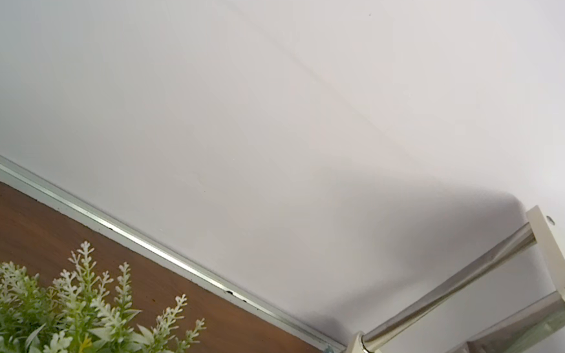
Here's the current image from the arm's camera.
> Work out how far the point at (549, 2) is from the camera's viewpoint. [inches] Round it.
16 inches or so.
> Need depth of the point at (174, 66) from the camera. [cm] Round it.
Roughly 42 centimetres.
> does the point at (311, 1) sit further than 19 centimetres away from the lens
yes
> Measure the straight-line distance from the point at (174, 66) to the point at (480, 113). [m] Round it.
I'd say 0.31 metres.
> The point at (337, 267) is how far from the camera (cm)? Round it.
Depth: 58 centimetres.
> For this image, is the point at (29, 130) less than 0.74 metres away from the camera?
yes
